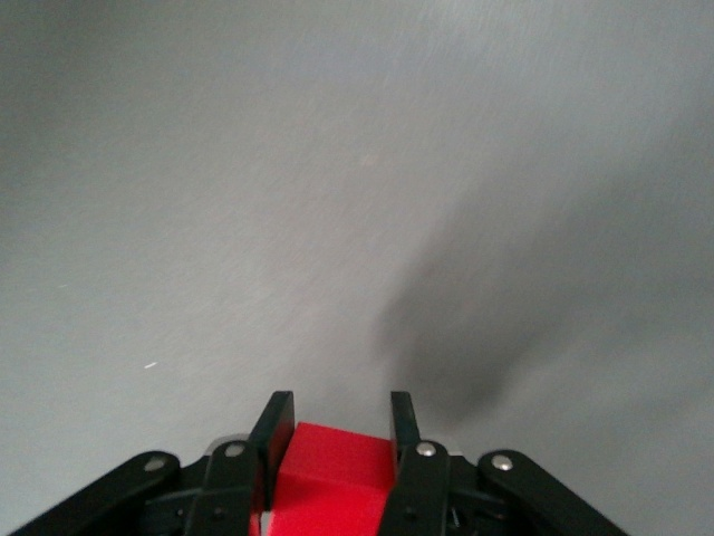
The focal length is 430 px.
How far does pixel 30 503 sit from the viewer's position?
251 millimetres

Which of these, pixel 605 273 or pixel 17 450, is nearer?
pixel 605 273

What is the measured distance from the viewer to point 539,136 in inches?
6.71

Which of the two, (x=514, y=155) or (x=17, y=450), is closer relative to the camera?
(x=514, y=155)

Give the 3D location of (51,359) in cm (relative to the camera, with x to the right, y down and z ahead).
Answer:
(-16.8, 4.9, 23.2)

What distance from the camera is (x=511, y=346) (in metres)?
0.185

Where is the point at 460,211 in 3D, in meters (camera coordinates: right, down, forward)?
(0.042, -0.024, 0.181)

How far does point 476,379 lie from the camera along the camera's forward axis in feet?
0.625

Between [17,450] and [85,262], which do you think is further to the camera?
[17,450]

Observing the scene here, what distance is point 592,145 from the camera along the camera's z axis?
16.7 cm

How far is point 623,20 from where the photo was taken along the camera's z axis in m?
0.159

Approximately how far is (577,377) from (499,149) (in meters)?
0.102

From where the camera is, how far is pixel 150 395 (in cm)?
22.4

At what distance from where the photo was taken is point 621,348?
177mm

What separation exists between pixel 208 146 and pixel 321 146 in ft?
0.177

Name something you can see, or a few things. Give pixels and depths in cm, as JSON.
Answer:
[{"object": "red cube", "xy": [331, 481], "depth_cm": 11.8}]

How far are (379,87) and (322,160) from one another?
0.038 m

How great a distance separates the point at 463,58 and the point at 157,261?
0.167 meters
